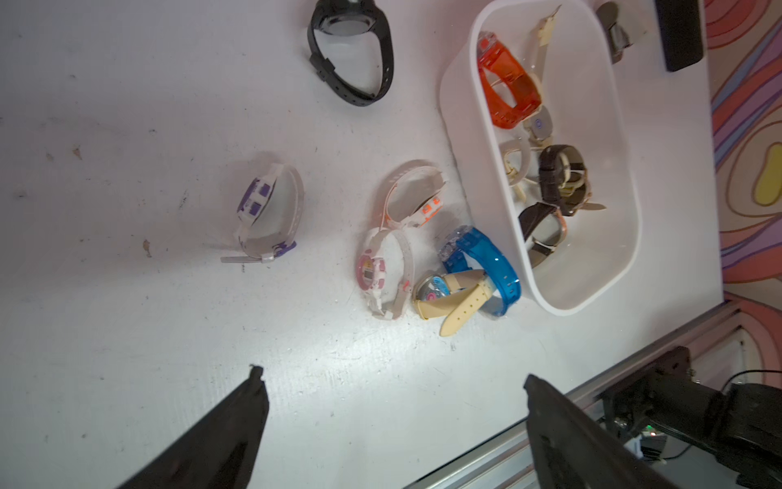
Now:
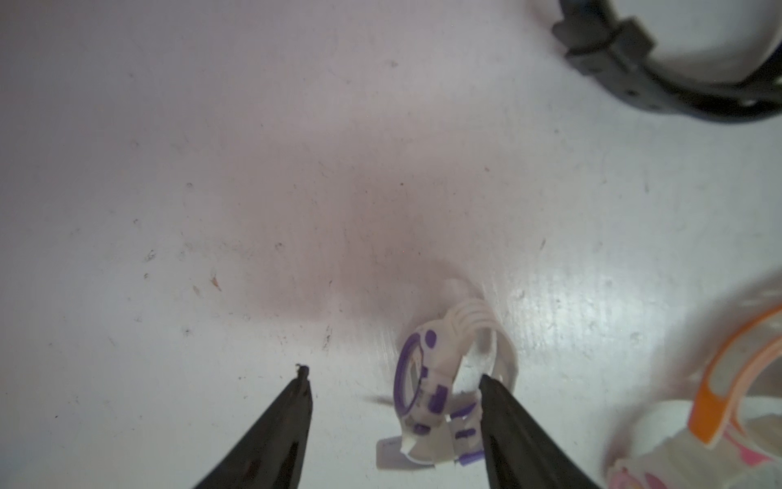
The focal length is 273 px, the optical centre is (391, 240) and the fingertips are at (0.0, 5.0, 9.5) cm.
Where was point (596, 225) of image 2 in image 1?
[336, 143]
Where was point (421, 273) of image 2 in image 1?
[256, 158]
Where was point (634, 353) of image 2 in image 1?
[359, 204]
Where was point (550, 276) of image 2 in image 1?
[320, 165]
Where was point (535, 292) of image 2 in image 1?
[314, 172]
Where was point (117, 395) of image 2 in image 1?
out of view
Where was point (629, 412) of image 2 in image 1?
[361, 235]
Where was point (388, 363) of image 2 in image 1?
[229, 219]
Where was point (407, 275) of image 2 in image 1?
[247, 159]
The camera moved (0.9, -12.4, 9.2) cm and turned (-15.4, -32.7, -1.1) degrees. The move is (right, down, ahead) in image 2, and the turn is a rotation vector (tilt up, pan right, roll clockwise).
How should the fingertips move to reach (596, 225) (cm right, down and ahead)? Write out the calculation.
Same point in image 1: (336, 143)
Lens distortion: small, but non-square pixels can throw off triangulation
Depth by eye ≈ 9.1 cm
Right of the camera = (x − centre x) × depth / focal length = (596 − 391) × 9.1 / 273 = 6.8 cm
Down from the camera = (y − centre y) × depth / focal length = (225 − 240) × 9.1 / 273 = -0.5 cm
Offset = (right, down, depth) − fingertips = (6.8, -0.5, 9.1) − (0.0, 5.0, 9.5) = (6.8, -5.5, -0.4) cm
If I closed now, would that point be between the fingertips? no
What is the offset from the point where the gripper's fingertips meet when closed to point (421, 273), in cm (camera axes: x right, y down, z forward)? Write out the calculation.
Same point in image 1: (256, 158)
Lens distortion: small
Without the rotation = (256, 158) rotated by (15.4, 32.7, 1.1) degrees = (419, 80)
Parallax in y = 80 − 273 = -193 px
Pixels from centre = 80 − 240 = -160 px
Depth = (focal length × move down − pixels from centre × move ahead) / parallax = (273 × (-12.4) − (-160) × 9.2) / (-193) = (-3385.2 − (-1472)) / (-193) = -1913.2 / (-193) = 9.9 cm
Right of the camera = (x − centre x) × depth / focal length = (421 − 391) × 9.9 / 273 = 1.1 cm
Down from the camera = (y − centre y) × depth / focal length = (273 − 240) × 9.9 / 273 = 1.2 cm
Offset = (right, down, depth) − fingertips = (1.1, 1.2, 9.9) − (0.0, 5.0, 9.5) = (1.1, -3.8, 0.4) cm
If I closed now, would that point be between the fingertips? no
